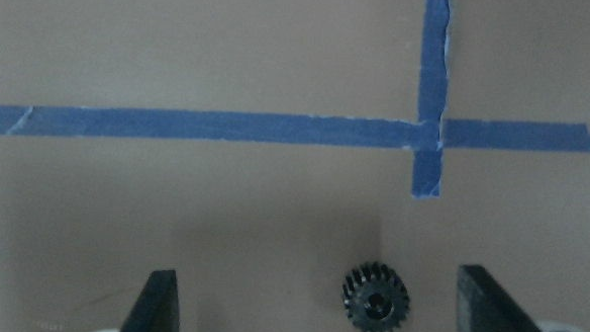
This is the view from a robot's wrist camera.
Query: What's the depth to the dark toothed gear (centimetres)?
Result: 15.9
Query: Left or right: where is the dark toothed gear relative to the jaws?
Result: right
Query: Vertical misalignment, gripper frame, to the dark toothed gear: how much and which way (centimetres)?
Result: down by 0.4
